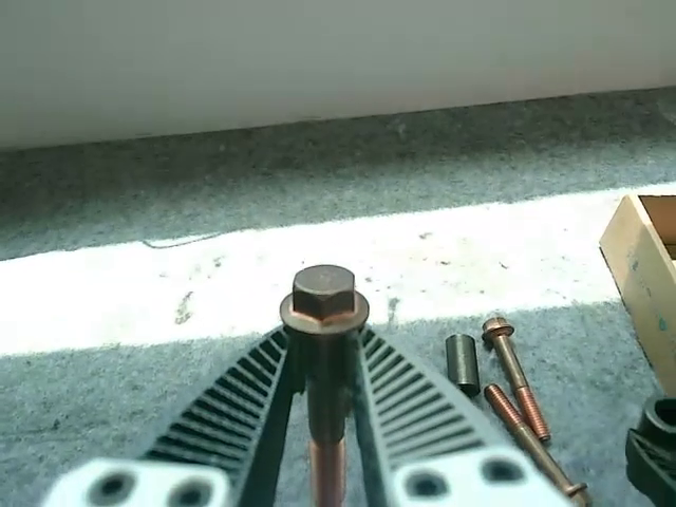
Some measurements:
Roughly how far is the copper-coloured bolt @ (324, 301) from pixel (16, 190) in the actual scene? The Euclidean distance from the copper-coloured bolt @ (324, 301) to pixel (16, 190) measures 0.422 m.
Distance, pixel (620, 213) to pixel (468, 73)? Taking depth into account, pixel (620, 213) and pixel (468, 73) are 0.216 m apart.
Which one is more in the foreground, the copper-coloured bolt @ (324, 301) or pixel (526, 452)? Comparing the copper-coloured bolt @ (324, 301) with pixel (526, 452), the nearer to the camera is the copper-coloured bolt @ (324, 301).
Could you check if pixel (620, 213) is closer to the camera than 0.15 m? Nope.
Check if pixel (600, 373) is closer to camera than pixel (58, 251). Yep.
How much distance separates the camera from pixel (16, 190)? In camera coordinates, pixel (16, 190) has a depth of 0.421 m.
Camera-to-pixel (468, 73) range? The z-distance from the camera to pixel (468, 73) is 0.469 m.
